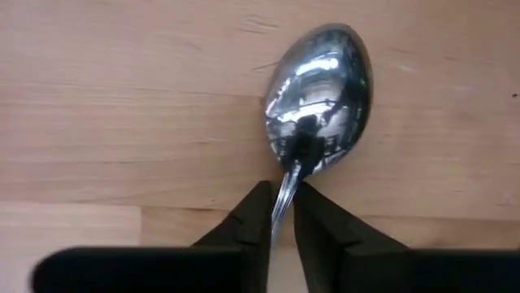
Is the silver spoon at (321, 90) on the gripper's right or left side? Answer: right
